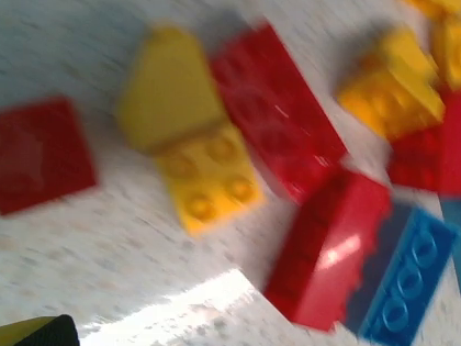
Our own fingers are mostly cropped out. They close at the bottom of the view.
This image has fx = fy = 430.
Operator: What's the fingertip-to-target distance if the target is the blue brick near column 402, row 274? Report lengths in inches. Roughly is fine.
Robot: 4 inches
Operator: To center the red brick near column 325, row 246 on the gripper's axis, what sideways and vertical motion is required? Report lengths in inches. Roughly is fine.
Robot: right: 1 inch; down: 1 inch
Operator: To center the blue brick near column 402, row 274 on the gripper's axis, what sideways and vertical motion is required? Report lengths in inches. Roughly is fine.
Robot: right: 2 inches; down: 2 inches
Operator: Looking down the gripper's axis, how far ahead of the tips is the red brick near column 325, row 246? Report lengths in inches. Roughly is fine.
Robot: 3 inches
